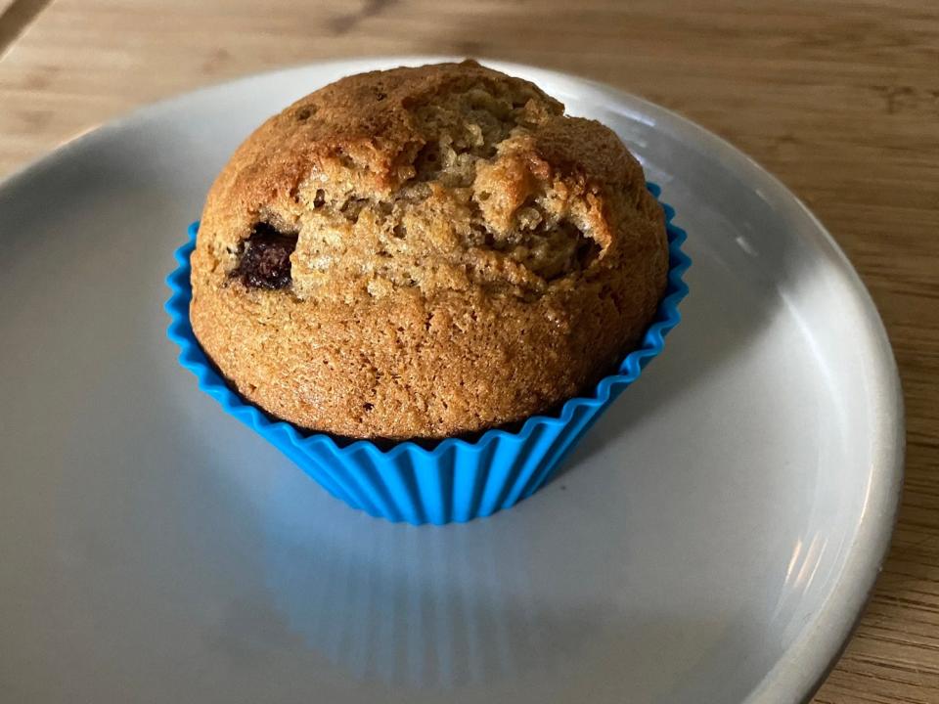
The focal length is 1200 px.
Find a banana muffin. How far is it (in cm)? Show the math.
Position in the image: (424, 256)
Edge pixels: (194, 284), (663, 225)
Apparent size = √((663 − 194)² + (284 − 225)²) = 473 px
Physical size ≈ 6.1 cm
Depth = focal length × physical size / apparent size = 1200 × 6.1 / 473 = 15.5 cm
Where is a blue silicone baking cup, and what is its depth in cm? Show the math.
Position in the image: (447, 461)
Edge pixels: (208, 394), (635, 378)
Apparent size = √((635 − 208)² + (394 − 378)²) = 427 px
Physical size ≈ 5.8 cm
Depth = focal length × physical size / apparent size = 1200 × 5.8 / 427 = 16.3 cm
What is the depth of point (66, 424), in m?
0.183
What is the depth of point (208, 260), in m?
0.164
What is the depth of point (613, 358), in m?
0.160
